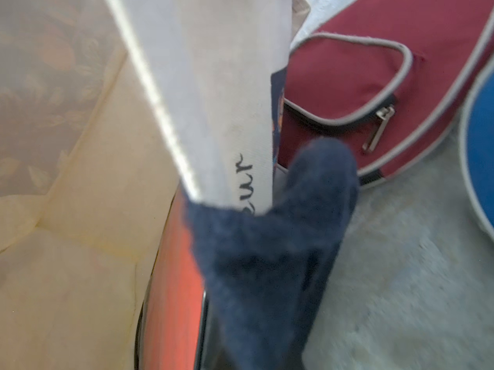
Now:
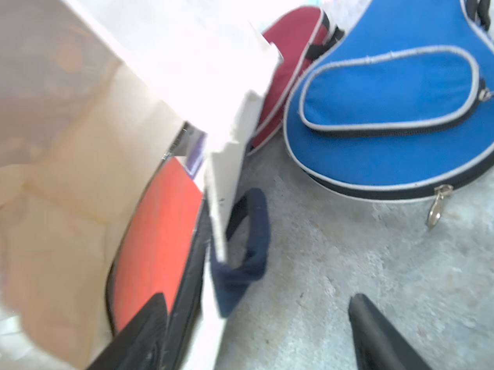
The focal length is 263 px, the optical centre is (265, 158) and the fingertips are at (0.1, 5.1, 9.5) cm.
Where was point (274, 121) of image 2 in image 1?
[436, 135]
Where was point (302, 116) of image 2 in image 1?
out of view
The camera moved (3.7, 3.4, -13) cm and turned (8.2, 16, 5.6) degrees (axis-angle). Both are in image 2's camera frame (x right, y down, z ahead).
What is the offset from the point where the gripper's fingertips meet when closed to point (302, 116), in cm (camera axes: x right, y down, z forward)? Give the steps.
Match in image 1: out of view, so can't triangulate
Depth ≈ 27.5 cm
Right of the camera ≈ 3.9 cm
Down from the camera ≈ -4.1 cm
Offset = (right, down, depth) − fingertips = (3.9, -4.1, 27.5) − (0.1, 5.1, 9.5) = (3.8, -9.2, 18.0) cm
If I closed now, would that point be between the fingertips? no
